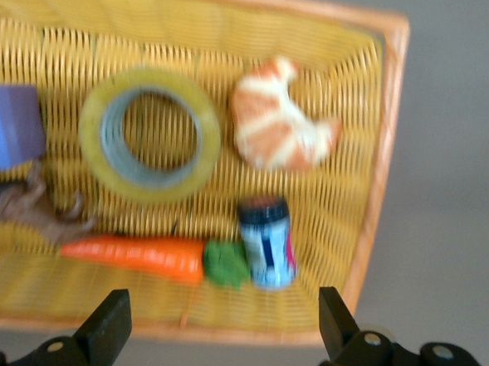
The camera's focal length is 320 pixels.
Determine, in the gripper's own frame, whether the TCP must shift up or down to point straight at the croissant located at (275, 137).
up
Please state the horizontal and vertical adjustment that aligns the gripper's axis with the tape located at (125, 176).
left: 0.090 metres; up: 0.047 metres
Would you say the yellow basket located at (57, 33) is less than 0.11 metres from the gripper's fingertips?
nope
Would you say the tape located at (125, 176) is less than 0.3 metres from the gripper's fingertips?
yep
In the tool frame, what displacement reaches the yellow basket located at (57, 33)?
left: 0.150 metres; up: 0.168 metres; forward: 0.131 metres
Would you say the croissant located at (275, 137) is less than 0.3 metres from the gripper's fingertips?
yep
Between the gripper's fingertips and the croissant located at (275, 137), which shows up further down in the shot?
the gripper's fingertips
